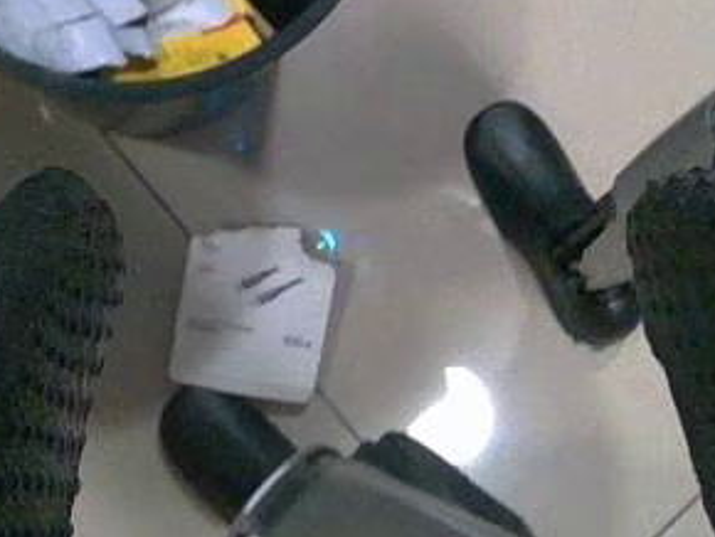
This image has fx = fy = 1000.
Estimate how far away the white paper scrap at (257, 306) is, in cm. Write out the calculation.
Actual span ≈ 11.2 cm
Edges: (243, 396), (271, 228)
Span in pixels = √((271 − 243)² + (396 − 228)²) = 170 px
Depth = focal length × actual span / span in pixels = 1000 × 11.2 / 170 = 65.9 cm
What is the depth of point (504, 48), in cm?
72.0
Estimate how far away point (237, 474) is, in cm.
63.7
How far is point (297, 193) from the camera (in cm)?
69.2
